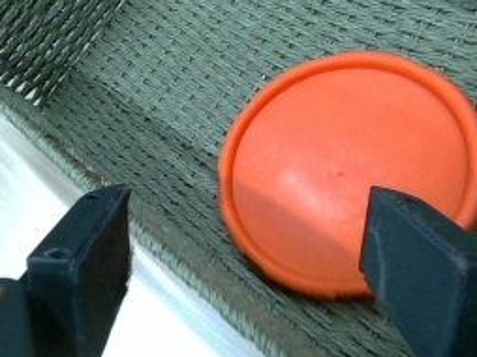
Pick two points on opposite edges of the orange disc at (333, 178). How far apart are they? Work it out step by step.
Actual span ≈ 15.0 cm
Endpoints: (236, 244), (461, 94)
Span in pixels = √((461 - 236)² + (244 - 94)²) = 270 px
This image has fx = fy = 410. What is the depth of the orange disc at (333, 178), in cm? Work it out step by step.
Depth = focal length × actual span / span in pixels = 410 × 15.0 / 270 = 22.8 cm
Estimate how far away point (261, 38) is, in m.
0.32
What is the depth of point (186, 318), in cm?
26.8
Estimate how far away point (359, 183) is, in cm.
23.4
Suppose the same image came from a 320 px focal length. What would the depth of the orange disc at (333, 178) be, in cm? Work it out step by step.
Depth = focal length × actual span / span in pixels = 320 × 15.0 / 270 = 17.8 cm
